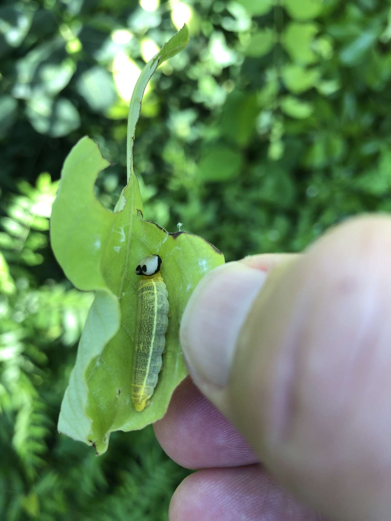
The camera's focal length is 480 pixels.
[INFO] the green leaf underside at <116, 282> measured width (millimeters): 21
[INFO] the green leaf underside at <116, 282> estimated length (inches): 2.4
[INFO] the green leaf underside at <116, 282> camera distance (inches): 2.7
